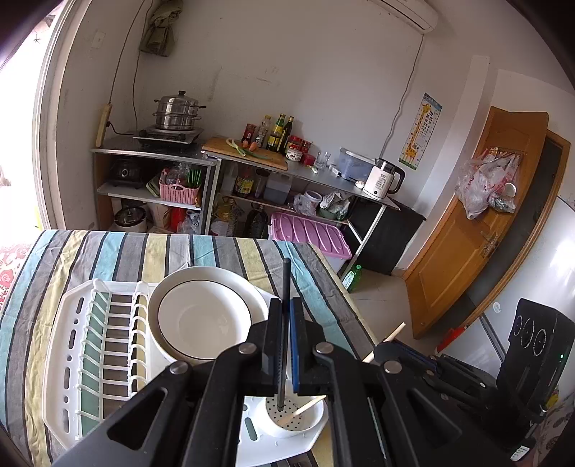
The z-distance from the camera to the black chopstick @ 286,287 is 0.14 metres.
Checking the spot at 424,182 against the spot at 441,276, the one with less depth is the spot at 441,276.
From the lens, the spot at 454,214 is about 1.50 metres away.
